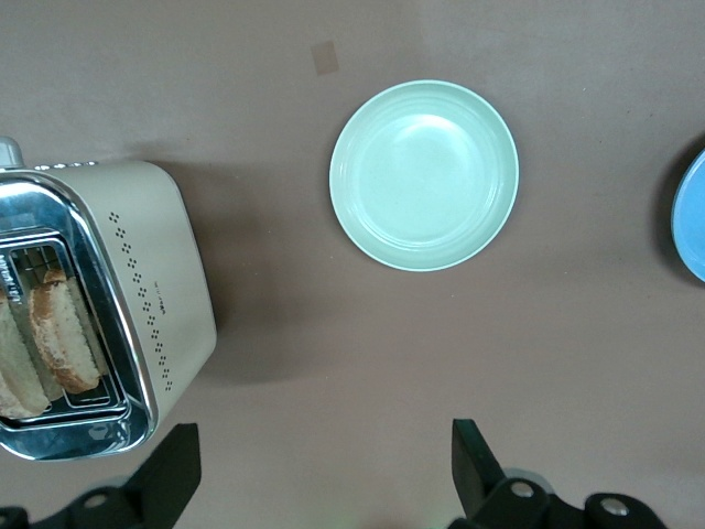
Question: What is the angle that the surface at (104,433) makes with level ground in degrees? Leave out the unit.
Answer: 3

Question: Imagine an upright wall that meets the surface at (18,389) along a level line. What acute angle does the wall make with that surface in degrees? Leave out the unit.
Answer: 7

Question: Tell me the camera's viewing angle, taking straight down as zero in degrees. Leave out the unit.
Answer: 17

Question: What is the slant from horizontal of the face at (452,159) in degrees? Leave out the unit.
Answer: 1

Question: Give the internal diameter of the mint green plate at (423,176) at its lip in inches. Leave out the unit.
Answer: 7.2

